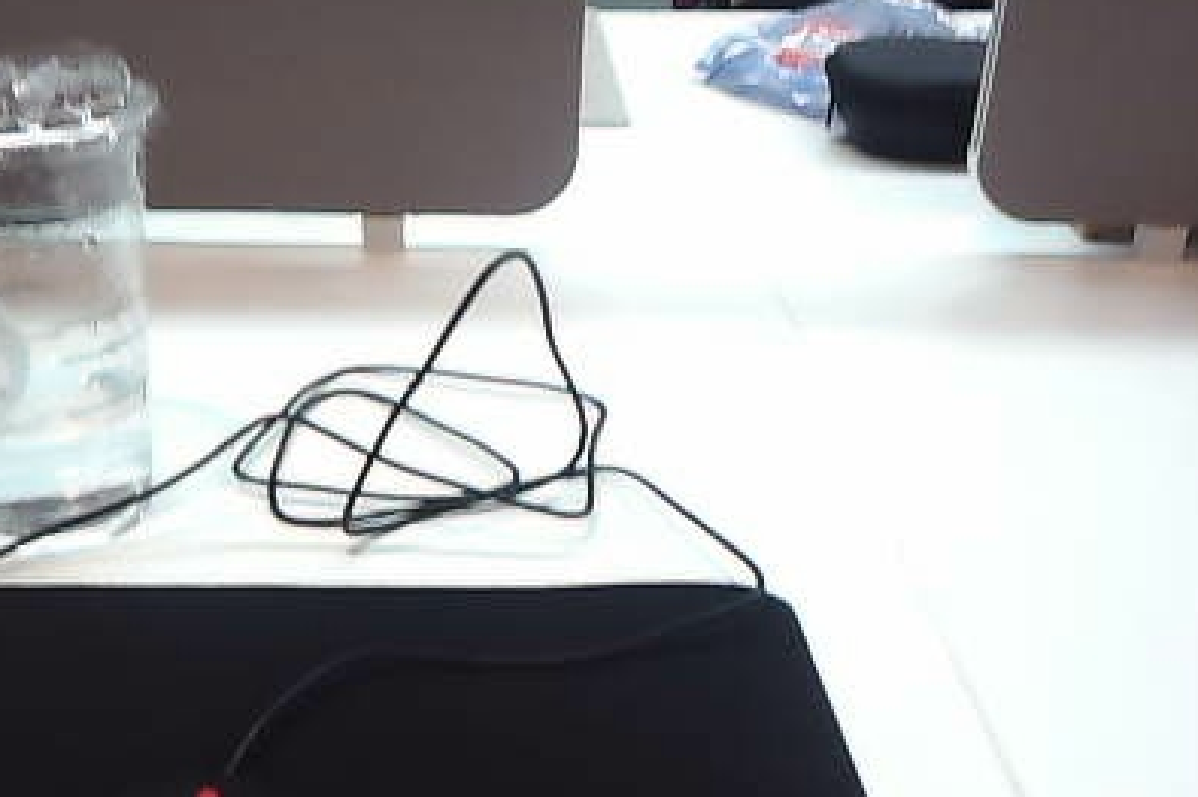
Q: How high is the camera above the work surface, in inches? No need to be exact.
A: around 10 inches
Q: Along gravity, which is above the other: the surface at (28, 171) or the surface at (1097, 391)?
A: the surface at (28, 171)
